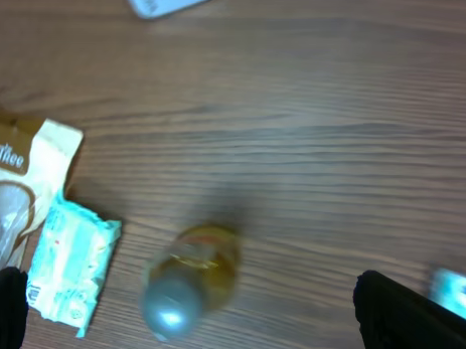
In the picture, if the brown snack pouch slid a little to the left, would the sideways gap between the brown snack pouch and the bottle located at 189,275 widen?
yes

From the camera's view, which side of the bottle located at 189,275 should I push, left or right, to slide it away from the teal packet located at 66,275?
left

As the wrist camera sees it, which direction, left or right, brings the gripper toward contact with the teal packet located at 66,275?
left

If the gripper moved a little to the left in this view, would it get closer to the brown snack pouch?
yes

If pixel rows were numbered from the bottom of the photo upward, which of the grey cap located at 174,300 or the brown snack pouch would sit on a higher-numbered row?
the brown snack pouch

